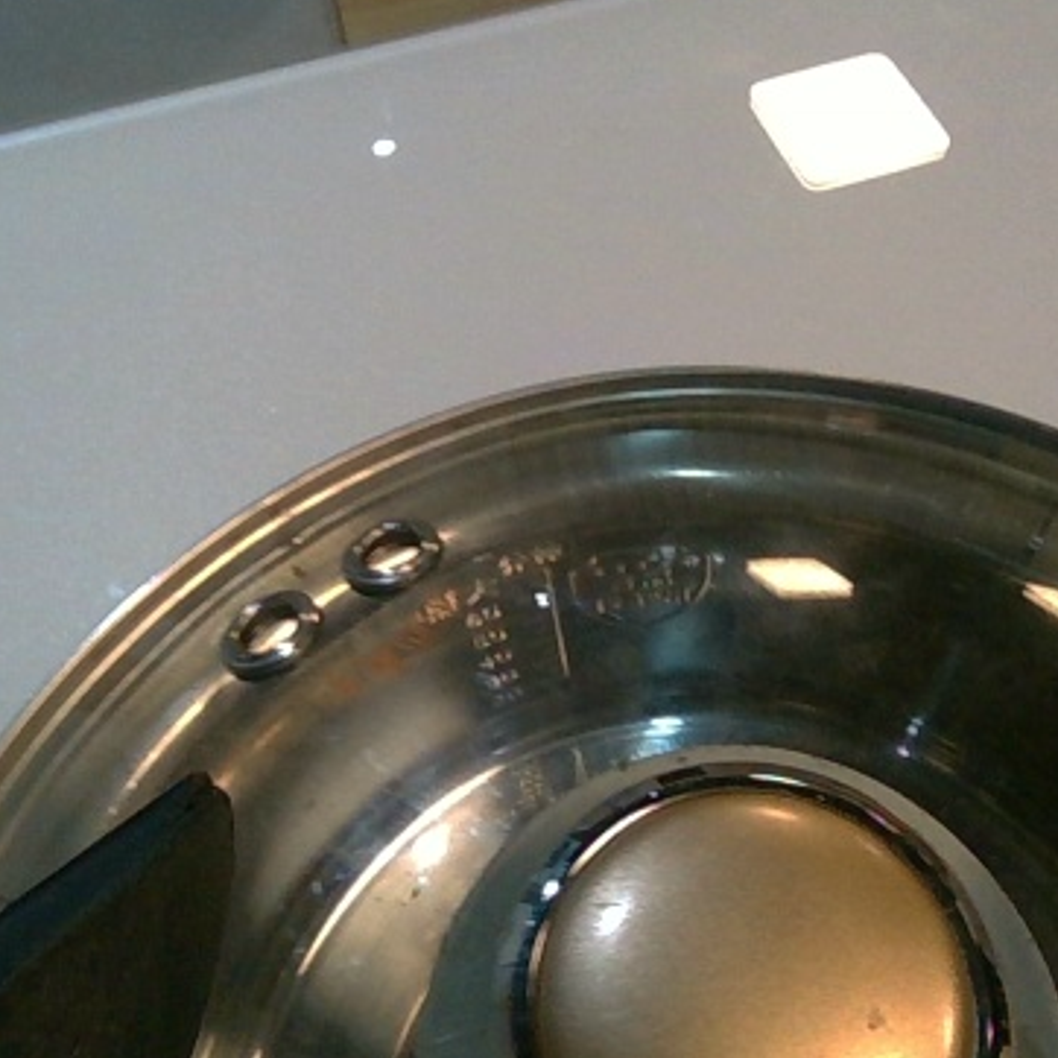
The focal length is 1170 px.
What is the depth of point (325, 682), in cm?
20.0
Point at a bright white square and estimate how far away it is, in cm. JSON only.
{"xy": [849, 124], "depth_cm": 49.1}
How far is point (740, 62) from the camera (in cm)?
52.4
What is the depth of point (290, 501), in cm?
20.7
